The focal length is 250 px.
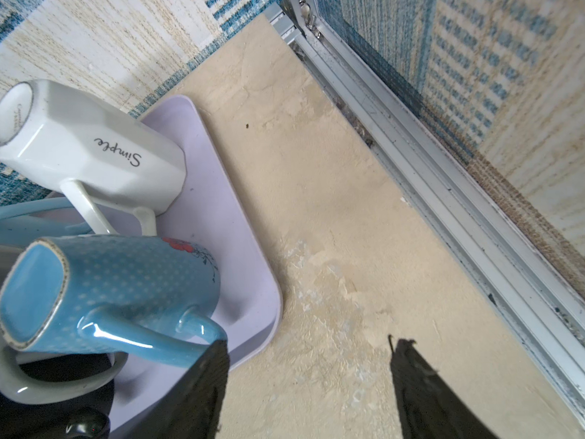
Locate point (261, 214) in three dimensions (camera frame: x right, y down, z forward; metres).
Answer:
(-0.027, -0.004, 0.228)

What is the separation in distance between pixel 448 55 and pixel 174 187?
0.842ft

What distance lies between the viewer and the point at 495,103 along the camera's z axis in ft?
0.48

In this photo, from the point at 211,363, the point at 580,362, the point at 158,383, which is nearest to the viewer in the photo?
the point at 211,363

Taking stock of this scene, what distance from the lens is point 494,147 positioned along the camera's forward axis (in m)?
0.17

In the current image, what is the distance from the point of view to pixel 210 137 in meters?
0.27

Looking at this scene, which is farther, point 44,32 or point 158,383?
point 44,32

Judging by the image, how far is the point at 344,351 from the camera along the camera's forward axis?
17.7cm

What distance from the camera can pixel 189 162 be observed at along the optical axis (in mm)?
274

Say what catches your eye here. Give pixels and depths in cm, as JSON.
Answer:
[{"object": "blue dotted mug", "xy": [116, 280], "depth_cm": 14.9}]

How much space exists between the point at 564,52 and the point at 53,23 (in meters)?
0.40

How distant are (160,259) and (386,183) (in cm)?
17.6

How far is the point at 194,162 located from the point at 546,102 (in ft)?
0.92

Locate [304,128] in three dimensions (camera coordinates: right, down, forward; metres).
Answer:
(0.012, -0.080, 0.233)

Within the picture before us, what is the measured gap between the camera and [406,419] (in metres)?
0.08

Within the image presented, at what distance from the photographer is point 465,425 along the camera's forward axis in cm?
5.6

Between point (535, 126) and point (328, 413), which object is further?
point (328, 413)

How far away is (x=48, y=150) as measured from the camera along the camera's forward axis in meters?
0.18
